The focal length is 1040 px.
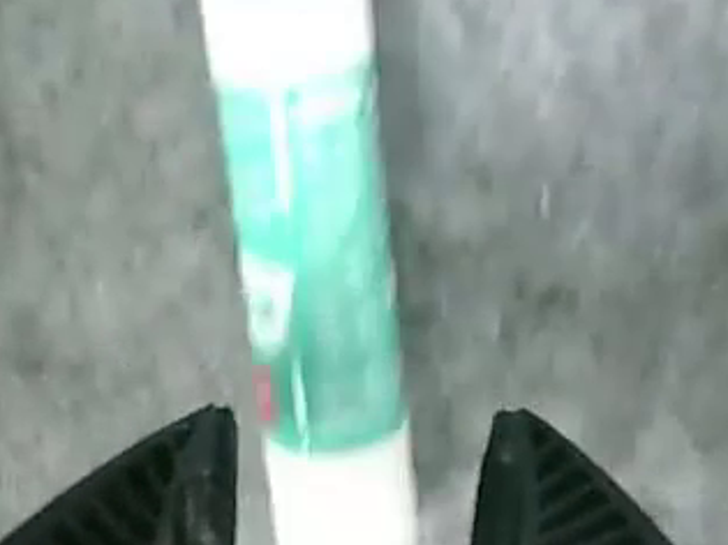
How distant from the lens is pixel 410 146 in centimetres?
14.2

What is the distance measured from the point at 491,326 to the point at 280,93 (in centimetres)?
4.9

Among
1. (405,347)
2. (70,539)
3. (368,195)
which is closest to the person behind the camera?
(70,539)

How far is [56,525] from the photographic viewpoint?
104 mm

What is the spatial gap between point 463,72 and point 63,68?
0.053 meters

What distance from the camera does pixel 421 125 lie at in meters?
0.141

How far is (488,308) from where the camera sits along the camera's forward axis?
0.149 meters

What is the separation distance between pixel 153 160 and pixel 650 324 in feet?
0.242

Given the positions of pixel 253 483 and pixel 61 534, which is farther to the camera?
pixel 253 483

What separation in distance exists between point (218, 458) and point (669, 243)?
0.070 metres

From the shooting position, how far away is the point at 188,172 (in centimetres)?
14.2

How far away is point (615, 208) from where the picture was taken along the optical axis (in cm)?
14.5

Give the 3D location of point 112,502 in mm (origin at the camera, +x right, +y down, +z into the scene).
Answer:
(-27, 24, 109)

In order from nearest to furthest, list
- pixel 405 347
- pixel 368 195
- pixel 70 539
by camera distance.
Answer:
pixel 70 539 → pixel 368 195 → pixel 405 347

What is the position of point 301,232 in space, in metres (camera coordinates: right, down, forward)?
(-0.008, -0.005, 0.125)

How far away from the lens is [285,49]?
119 millimetres

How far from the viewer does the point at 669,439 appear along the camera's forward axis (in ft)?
0.508

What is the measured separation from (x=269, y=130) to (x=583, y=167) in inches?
1.83

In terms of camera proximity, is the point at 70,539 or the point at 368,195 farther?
the point at 368,195

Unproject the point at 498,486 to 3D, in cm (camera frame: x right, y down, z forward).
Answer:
(1.5, 2.5, 12.0)

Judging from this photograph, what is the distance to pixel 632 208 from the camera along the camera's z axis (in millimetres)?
145
